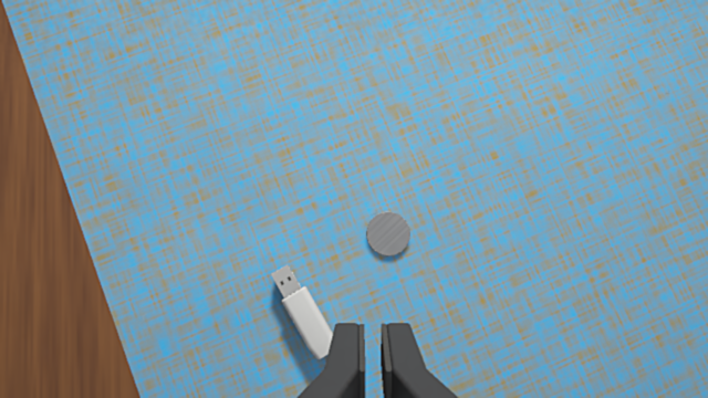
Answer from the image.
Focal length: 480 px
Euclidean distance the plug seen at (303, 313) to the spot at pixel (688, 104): 8.4 inches
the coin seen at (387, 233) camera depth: 8.6 inches
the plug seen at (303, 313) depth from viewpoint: 8.0 inches
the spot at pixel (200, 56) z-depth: 9.0 inches
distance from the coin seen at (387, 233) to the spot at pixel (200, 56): 4.8 inches
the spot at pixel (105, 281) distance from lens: 8.3 inches
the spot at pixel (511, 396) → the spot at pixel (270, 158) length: 6.0 inches
